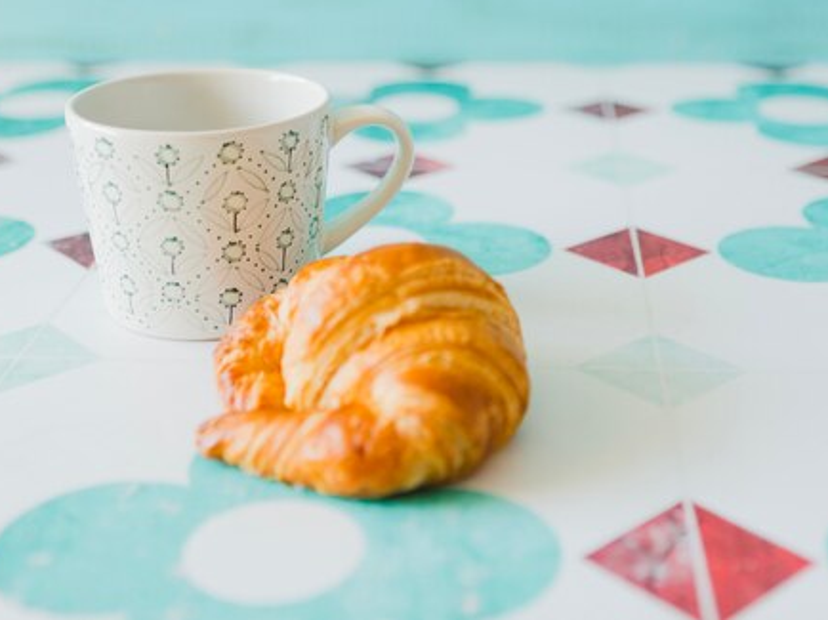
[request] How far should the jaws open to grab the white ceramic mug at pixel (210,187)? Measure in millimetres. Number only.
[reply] 113
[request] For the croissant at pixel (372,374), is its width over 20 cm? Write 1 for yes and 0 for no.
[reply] 0
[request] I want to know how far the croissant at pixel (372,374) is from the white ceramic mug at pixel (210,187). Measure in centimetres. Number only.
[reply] 9.9
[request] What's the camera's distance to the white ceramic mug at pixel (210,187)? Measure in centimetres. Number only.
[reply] 59.3
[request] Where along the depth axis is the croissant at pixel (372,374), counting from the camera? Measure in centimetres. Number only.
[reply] 53.9
